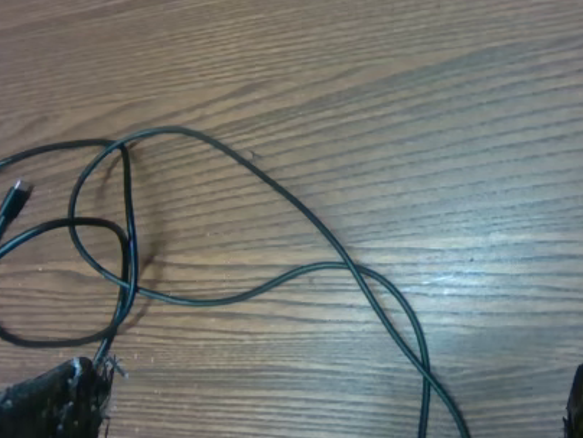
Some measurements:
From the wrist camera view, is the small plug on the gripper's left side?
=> Yep
